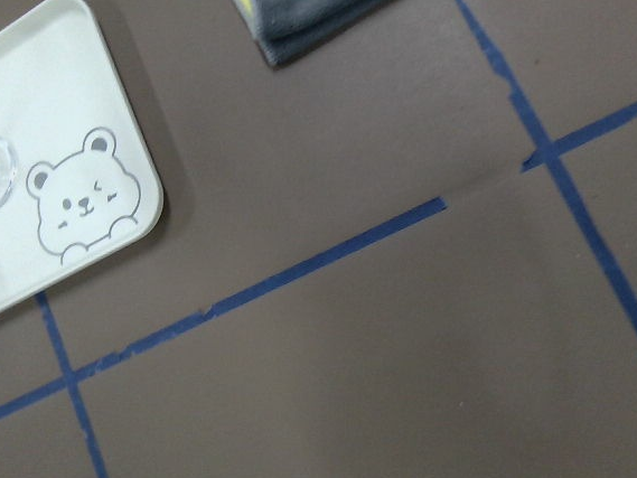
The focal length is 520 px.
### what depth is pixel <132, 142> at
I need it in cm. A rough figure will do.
41 cm.

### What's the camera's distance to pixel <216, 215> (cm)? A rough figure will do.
39 cm.

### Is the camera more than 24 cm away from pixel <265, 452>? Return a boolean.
True

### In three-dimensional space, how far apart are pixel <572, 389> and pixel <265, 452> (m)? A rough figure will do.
0.21 m.

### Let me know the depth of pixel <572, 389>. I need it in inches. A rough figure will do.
12 in.

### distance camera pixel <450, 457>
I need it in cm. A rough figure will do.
33 cm.

